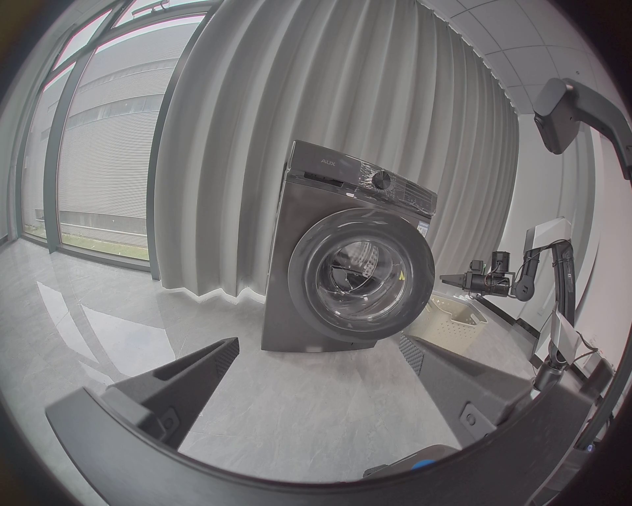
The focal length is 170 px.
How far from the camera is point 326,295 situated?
0.632 metres

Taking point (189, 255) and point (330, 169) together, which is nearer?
point (330, 169)

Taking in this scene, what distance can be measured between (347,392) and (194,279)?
96.8 cm

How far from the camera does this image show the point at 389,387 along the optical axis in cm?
61.8

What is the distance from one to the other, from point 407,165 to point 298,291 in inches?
41.19

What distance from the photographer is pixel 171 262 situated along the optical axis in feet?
2.651

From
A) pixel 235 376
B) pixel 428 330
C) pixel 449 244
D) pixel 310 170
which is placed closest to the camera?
pixel 310 170

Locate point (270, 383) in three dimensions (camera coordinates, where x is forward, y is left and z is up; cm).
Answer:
(56.0, 18.0, -51.3)

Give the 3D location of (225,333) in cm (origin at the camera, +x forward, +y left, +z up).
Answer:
(73.1, 43.9, -39.5)

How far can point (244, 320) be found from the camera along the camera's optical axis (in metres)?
0.851

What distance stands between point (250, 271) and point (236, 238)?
252mm

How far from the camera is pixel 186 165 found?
0.671 m

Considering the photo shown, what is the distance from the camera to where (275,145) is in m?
0.764

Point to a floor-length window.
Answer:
(99, 144)

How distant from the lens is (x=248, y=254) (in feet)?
3.148

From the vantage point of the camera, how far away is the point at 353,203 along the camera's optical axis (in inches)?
20.53

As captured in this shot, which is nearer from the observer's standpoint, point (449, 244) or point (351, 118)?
point (351, 118)

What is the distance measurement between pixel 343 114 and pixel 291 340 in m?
1.173
